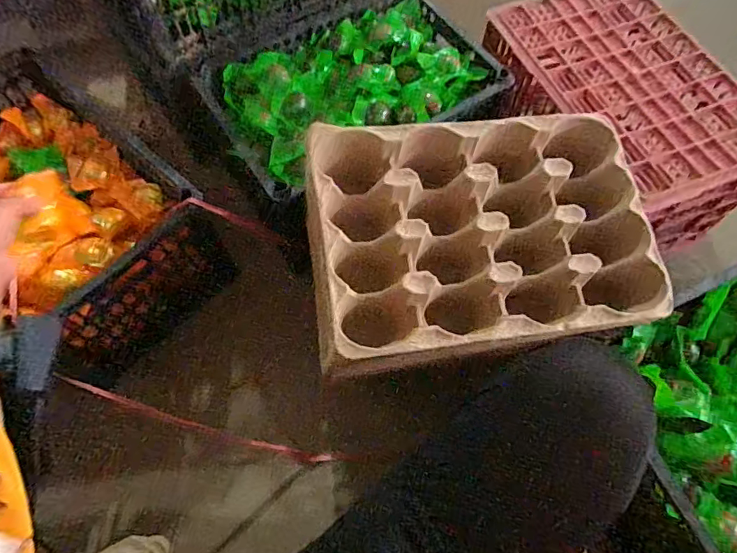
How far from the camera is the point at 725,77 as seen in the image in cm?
77.5

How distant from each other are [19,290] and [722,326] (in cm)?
91.7

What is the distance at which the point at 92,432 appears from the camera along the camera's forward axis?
0.708 m

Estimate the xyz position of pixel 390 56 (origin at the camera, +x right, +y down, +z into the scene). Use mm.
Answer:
(38, -375, 826)

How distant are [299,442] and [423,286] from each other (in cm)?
38.0

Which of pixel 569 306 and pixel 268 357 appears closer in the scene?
pixel 569 306

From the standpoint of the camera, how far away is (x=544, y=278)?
1.884 ft

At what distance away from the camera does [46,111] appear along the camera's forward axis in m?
0.804

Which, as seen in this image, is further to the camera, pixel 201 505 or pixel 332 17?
pixel 332 17

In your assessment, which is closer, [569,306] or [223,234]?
[569,306]

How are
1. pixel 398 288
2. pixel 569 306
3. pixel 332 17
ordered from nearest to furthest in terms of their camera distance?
pixel 398 288 → pixel 569 306 → pixel 332 17

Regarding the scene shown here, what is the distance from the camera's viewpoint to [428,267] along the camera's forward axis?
58.5 centimetres

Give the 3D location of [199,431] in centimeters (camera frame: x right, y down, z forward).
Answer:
(-26.5, 24.3, 75.9)

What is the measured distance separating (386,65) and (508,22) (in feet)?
0.722

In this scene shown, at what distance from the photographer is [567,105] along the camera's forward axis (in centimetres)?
73.6

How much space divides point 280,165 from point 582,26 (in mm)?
568

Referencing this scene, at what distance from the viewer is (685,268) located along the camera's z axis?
87.3cm

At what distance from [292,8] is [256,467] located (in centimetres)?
76.6

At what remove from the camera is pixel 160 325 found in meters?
0.756

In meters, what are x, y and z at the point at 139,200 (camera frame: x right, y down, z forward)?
(-0.343, -0.113, 0.723)

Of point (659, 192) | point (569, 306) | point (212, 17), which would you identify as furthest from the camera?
point (212, 17)

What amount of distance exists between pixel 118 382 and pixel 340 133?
499mm

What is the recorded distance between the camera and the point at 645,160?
69.6 cm
